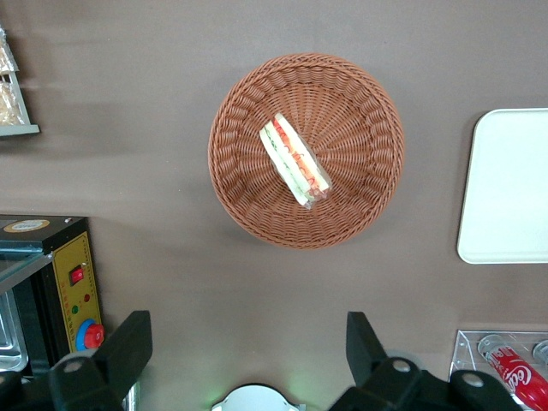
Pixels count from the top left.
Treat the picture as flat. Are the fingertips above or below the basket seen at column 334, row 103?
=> The fingertips appear below the basket seen at column 334, row 103 in the picture.
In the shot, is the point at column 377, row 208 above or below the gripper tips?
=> In the shot, the point at column 377, row 208 is above the gripper tips.
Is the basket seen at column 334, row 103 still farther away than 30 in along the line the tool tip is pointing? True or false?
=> false
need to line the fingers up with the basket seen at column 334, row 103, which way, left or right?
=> The answer is right.
